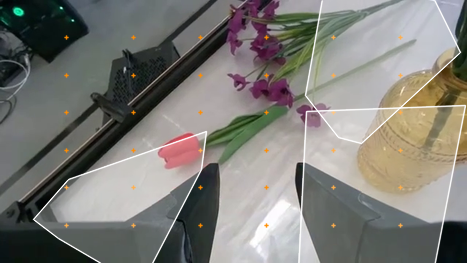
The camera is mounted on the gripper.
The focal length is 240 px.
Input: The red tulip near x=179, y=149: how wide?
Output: Roughly 3.1 centimetres.
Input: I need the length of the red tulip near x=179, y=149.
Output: Roughly 4.4 centimetres.
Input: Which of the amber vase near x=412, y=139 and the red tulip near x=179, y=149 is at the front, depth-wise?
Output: The amber vase.
